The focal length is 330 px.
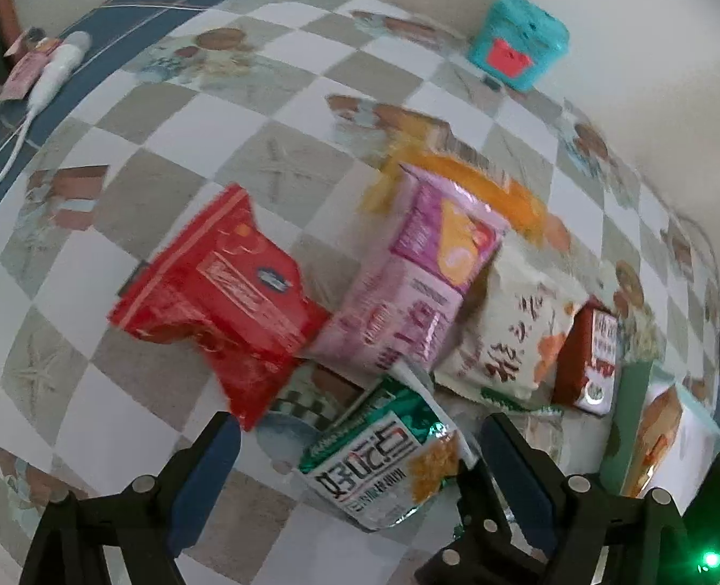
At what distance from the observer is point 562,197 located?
0.753 feet

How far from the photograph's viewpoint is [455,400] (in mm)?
164

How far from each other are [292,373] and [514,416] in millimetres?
115

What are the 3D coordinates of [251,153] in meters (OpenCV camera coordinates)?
(-0.065, -0.086, 0.181)

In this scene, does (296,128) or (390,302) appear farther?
(296,128)

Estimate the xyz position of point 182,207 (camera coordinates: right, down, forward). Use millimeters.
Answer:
(-99, -50, 163)

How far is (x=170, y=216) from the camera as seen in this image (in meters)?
0.16

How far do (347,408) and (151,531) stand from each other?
112mm

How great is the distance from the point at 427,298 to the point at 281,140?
137mm

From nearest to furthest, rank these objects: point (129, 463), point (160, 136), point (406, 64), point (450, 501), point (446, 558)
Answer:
point (446, 558) → point (129, 463) → point (450, 501) → point (160, 136) → point (406, 64)

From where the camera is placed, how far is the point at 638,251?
0.797 feet

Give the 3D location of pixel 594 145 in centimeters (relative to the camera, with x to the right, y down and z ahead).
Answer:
(26.1, -17.4, 27.5)

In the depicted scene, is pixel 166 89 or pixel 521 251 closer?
pixel 521 251

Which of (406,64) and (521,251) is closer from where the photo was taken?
(521,251)

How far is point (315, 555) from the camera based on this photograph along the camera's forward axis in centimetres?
12.5

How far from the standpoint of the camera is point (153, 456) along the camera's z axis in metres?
0.12

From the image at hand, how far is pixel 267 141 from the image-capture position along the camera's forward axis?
0.19 metres

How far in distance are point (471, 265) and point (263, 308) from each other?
3.44 inches

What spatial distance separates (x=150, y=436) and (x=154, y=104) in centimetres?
22.3

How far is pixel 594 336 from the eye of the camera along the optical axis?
0.552 feet

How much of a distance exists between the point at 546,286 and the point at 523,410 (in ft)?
0.22

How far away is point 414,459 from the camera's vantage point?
0.12 m

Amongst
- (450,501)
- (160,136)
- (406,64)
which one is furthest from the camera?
(406,64)
